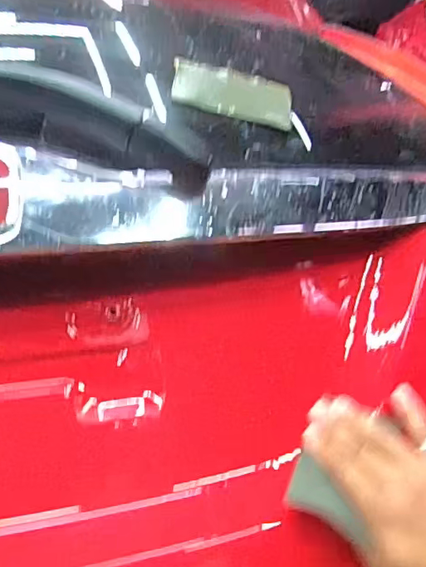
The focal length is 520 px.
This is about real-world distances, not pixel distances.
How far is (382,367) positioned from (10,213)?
33.3 cm

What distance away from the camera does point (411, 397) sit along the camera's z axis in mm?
419

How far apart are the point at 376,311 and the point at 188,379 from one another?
182mm

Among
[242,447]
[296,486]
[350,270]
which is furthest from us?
[350,270]

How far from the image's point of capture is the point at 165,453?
15.99 inches

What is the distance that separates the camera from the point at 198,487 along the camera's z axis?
0.399 m

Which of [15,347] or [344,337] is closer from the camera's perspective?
[15,347]

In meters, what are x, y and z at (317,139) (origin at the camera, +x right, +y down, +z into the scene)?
(0.102, -0.139, 0.519)

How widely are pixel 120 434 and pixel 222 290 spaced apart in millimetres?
145

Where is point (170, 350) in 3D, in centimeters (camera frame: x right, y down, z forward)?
(-3.5, 5.7, 42.7)

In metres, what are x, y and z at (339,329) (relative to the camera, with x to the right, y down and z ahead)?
(0.111, 0.041, 0.453)

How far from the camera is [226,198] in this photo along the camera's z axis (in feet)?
1.433

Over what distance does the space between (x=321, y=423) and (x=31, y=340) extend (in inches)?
9.84

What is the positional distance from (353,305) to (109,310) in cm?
21.3

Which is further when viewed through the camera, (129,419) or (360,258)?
(360,258)

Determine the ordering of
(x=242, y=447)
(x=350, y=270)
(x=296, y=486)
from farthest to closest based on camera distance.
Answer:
(x=350, y=270), (x=242, y=447), (x=296, y=486)

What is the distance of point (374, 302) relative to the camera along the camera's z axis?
467 mm

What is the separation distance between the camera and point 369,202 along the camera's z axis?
485mm

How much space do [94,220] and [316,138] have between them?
0.245 m

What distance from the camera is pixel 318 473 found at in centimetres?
38.9

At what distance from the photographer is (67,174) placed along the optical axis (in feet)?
1.337

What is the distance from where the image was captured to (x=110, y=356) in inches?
16.62
